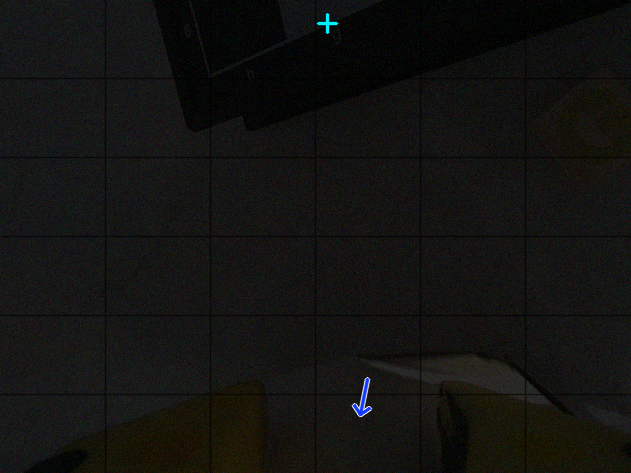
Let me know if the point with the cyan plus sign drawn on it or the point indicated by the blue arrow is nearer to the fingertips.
The point indicated by the blue arrow.
